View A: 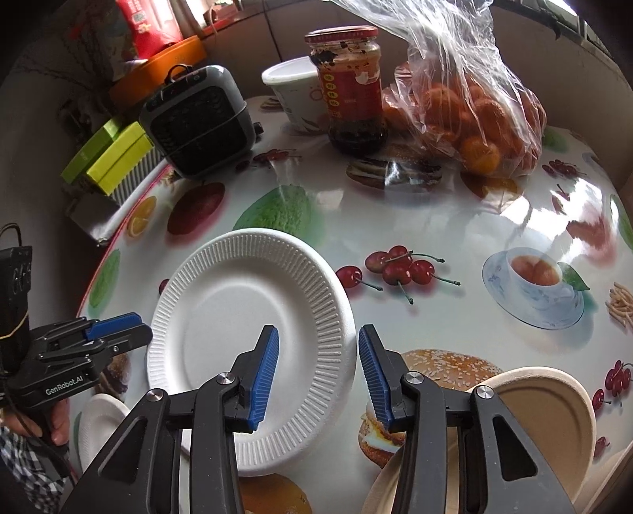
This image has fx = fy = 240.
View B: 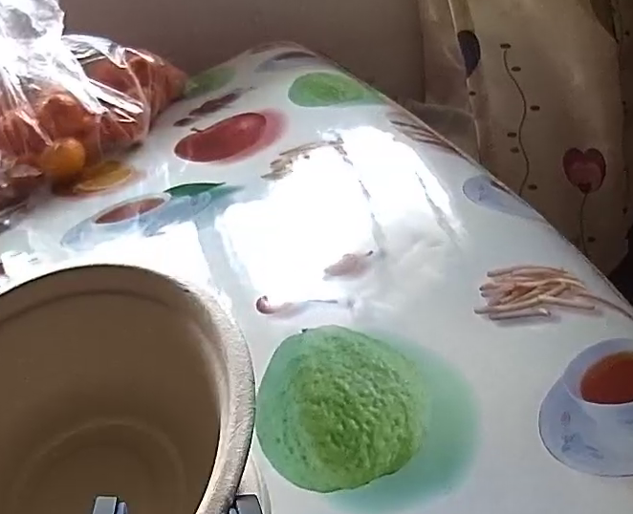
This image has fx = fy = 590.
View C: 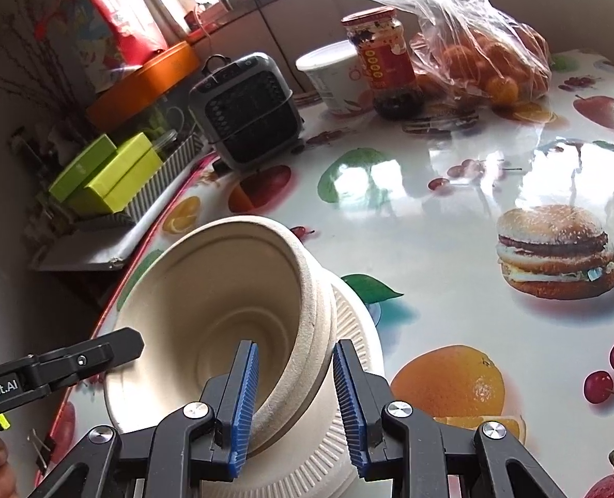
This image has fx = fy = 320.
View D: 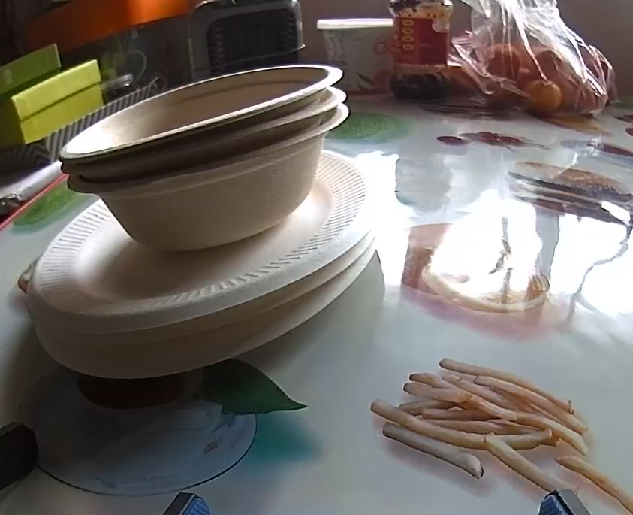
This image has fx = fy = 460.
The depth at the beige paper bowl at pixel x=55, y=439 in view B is 0.180 m.
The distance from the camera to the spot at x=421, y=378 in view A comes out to 0.075 m.
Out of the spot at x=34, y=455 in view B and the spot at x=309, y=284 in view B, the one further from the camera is the spot at x=309, y=284 in view B.
